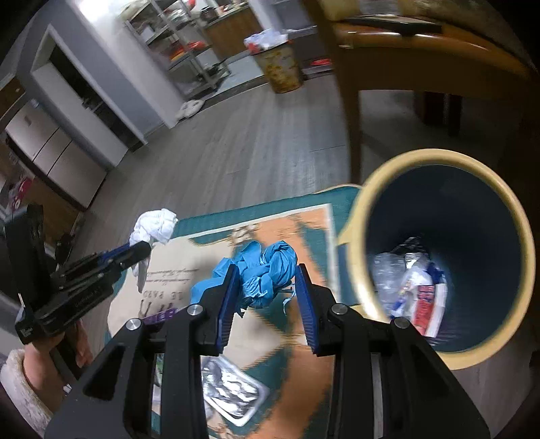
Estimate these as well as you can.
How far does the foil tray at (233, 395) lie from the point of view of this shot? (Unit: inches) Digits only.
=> 7.2
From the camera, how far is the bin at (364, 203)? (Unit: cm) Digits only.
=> 22.1
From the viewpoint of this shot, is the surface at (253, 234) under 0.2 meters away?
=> No.
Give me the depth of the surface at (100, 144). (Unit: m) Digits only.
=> 1.825
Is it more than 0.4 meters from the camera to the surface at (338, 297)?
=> No.
